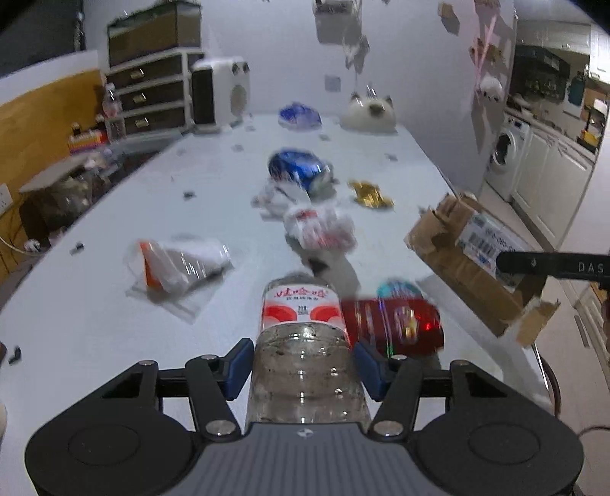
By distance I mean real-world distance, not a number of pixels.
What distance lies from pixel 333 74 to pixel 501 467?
1.085 meters

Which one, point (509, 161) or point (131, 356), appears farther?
point (509, 161)

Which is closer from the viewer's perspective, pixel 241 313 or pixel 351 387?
pixel 351 387

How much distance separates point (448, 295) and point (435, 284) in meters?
0.021

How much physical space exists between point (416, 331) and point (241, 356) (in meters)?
0.153

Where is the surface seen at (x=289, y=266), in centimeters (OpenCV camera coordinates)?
(-1.8, -1.5, 32.7)

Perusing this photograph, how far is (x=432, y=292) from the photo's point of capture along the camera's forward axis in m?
0.303

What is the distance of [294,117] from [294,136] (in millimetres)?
82

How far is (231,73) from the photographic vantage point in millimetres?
643

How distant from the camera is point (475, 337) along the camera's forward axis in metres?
0.256

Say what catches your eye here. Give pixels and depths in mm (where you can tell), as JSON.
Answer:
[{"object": "clear bag", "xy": [183, 263]}, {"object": "crushed blue can", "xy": [301, 170], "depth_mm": 412}, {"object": "gold wrapper", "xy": [370, 195], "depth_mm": 430}, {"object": "red can", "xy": [397, 321], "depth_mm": 221}, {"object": "white table", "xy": [95, 305], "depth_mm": 272}, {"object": "clear plastic bottle", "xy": [305, 343]}]

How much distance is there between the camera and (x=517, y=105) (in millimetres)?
1863

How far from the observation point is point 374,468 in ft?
0.154

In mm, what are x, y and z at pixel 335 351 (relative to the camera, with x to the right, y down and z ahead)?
(14, 32, 123)

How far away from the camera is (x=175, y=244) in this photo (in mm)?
278

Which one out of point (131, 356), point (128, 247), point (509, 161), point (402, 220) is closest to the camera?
point (131, 356)

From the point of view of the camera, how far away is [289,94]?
881 millimetres

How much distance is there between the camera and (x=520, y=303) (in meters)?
0.190
